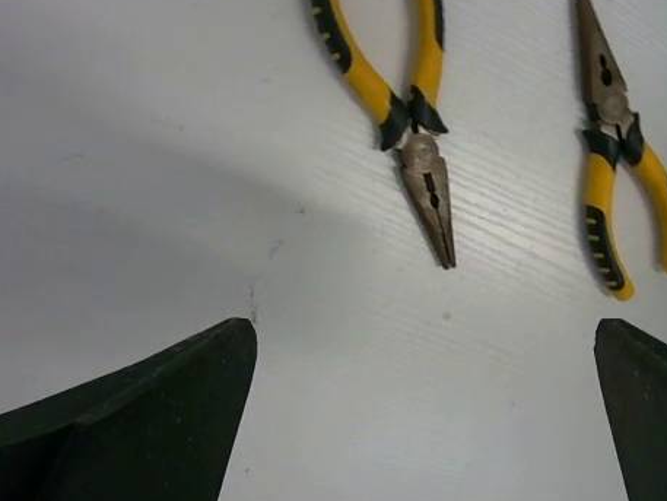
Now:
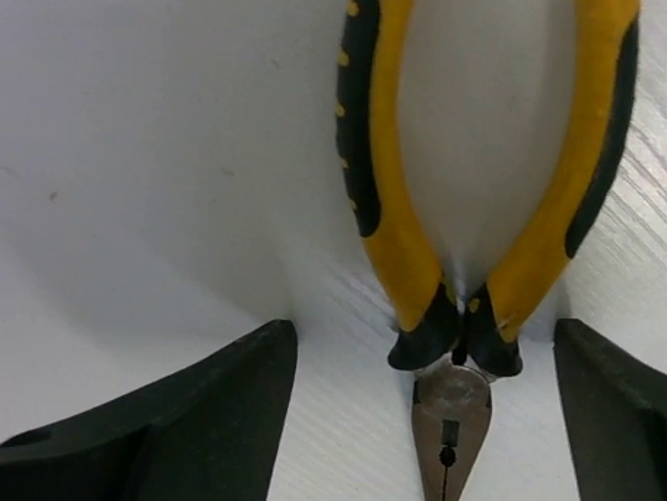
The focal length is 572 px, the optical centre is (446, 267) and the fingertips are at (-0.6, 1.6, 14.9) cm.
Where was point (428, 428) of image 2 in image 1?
[416, 184]
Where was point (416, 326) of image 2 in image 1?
[386, 116]
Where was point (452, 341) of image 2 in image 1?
[407, 119]
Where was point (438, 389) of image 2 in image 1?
[412, 153]
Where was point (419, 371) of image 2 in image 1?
[398, 145]
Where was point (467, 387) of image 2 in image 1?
[426, 146]
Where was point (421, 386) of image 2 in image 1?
[402, 154]
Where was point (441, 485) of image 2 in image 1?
[439, 225]
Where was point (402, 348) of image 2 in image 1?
[383, 134]
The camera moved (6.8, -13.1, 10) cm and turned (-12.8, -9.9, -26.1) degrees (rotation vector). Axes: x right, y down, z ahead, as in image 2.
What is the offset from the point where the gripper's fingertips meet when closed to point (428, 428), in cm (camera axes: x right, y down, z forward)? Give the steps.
Same point in image 1: (416, 184)
Lens distortion: small
Without the rotation = (416, 184) rotated by (12.8, 9.9, 26.1) degrees = (586, 67)
Disparity in y = 67 − 428 = -361 px
Pixels from centre = 67 − 267 = -200 px
Depth = (focal length × move down − pixels from centre × move ahead) / disparity = (572 × (-13.1) − (-200) × 10) / (-361) = (-7493.2 − (-2000)) / (-361) = -5493.2 / (-361) = 15.2 cm
Right of the camera = (x − centre x) × depth / focal length = (428 − 446) × 15.2 / 572 = -0.5 cm
Down from the camera = (y − centre y) × depth / focal length = (428 − 267) × 15.2 / 572 = 4.3 cm
Offset = (right, down, depth) − fingertips = (-0.5, 4.3, 15.2) − (-0.6, 1.6, 14.9) = (0.1, 2.7, 0.3) cm
Would closing now pinch that exact spot? no
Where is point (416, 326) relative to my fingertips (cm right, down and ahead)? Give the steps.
Same point in image 1: (386, 116)
Lens distortion: small
Without the rotation = (386, 116) rotated by (12.8, 9.9, 26.1) degrees = (592, -19)
Disparity in y = -19 − 326 = -345 px
Pixels from centre = -19 − 267 = -286 px
Depth = (focal length × move down − pixels from centre × move ahead) / disparity = (572 × (-13.1) − (-286) × 10) / (-345) = (-7493.2 − (-2860)) / (-345) = -4633.2 / (-345) = 13.4 cm
Right of the camera = (x − centre x) × depth / focal length = (416 − 446) × 13.4 / 572 = -0.7 cm
Down from the camera = (y − centre y) × depth / focal length = (326 − 267) × 13.4 / 572 = 1.4 cm
Offset = (right, down, depth) − fingertips = (-0.7, 1.4, 13.4) − (-0.6, 1.6, 14.9) = (-0.1, -0.2, -1.5) cm
Would closing now pinch that exact spot? maybe
